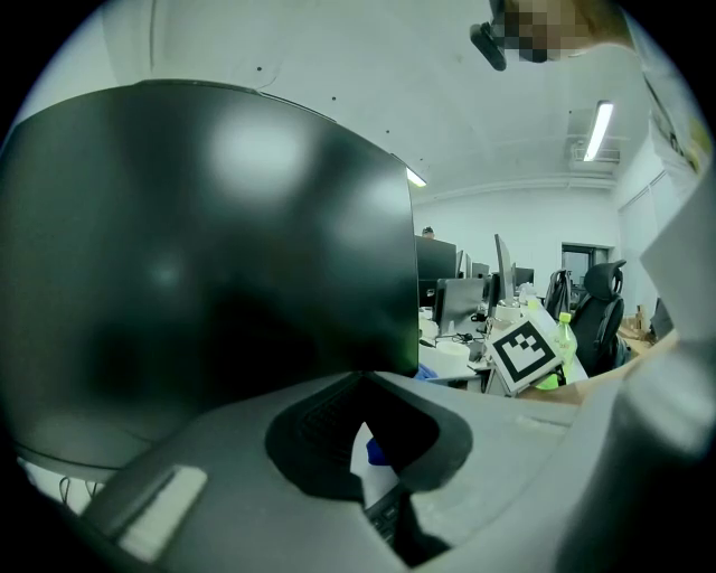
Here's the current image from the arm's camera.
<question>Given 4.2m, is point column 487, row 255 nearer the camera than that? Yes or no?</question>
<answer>Yes</answer>
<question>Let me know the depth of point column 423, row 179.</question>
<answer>Approx. 2.72m</answer>
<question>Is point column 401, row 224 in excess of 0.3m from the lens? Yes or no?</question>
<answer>No</answer>
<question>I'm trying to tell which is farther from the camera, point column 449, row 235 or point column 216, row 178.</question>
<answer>Point column 449, row 235</answer>
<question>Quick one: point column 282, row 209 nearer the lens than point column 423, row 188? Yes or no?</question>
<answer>Yes</answer>
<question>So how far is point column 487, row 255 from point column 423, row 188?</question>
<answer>Approx. 2.11m</answer>
